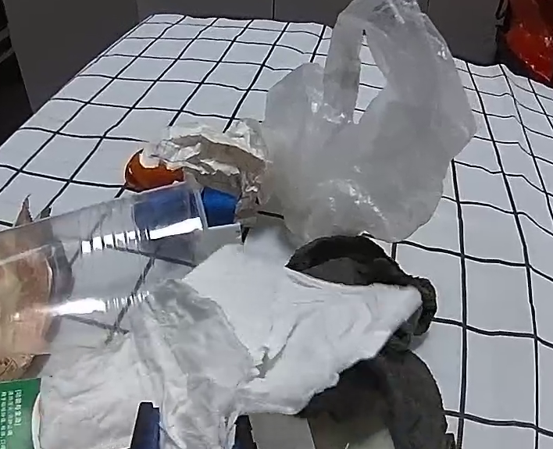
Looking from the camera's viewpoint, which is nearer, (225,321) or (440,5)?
(225,321)

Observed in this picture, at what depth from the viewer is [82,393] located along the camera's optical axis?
0.397 ft

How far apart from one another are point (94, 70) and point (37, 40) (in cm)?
49.3

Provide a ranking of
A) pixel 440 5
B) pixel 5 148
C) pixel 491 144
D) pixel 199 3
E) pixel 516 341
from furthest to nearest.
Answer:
pixel 199 3 → pixel 440 5 → pixel 491 144 → pixel 5 148 → pixel 516 341

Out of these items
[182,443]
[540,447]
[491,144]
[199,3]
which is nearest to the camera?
[182,443]

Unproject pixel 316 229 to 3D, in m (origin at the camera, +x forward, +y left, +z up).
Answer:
(0.209, -0.017, -0.002)

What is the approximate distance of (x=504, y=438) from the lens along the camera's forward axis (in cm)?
17.2

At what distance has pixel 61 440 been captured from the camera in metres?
0.114

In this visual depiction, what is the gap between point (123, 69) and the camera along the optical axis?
397mm

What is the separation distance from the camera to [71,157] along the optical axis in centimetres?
29.5

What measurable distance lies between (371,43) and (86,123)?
0.237 m

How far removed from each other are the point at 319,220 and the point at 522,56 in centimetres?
79.8

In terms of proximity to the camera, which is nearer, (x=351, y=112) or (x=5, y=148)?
(x=351, y=112)

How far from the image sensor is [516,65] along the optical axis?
2.728 feet

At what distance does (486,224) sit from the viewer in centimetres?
27.0

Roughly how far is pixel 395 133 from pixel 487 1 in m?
1.013

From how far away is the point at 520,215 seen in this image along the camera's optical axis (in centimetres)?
28.1

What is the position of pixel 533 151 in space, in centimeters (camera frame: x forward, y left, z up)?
(34.8, -20.9, 6.6)

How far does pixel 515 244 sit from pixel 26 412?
0.261m

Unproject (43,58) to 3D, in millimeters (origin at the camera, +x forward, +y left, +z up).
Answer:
(790, 415, 330)

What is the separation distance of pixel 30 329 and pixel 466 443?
0.593 ft

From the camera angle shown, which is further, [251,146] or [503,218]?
[503,218]

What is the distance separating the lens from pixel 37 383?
0.129 meters
